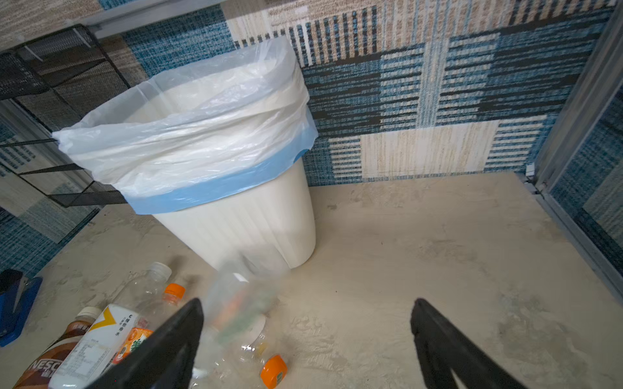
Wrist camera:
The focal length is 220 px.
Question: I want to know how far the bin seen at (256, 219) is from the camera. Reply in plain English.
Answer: The bin seen at (256, 219) sits 286 millimetres from the camera.

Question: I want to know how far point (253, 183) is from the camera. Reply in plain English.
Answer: Point (253, 183) sits 237 millimetres from the camera.

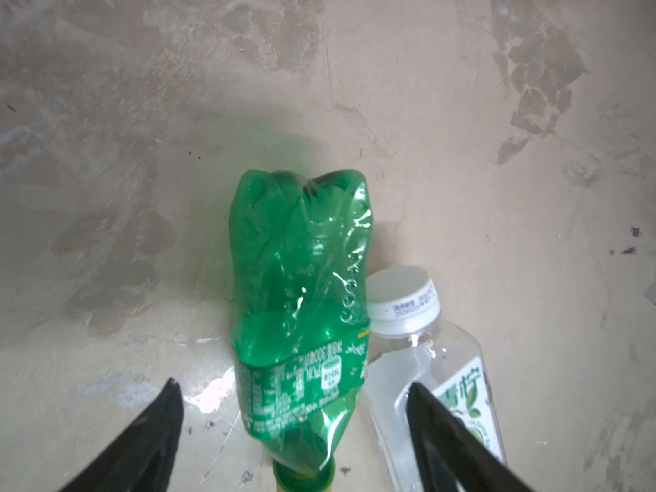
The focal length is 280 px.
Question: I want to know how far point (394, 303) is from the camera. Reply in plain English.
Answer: Point (394, 303) sits 139 millimetres from the camera.

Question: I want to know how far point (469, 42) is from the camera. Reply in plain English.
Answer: Point (469, 42) sits 191 millimetres from the camera.

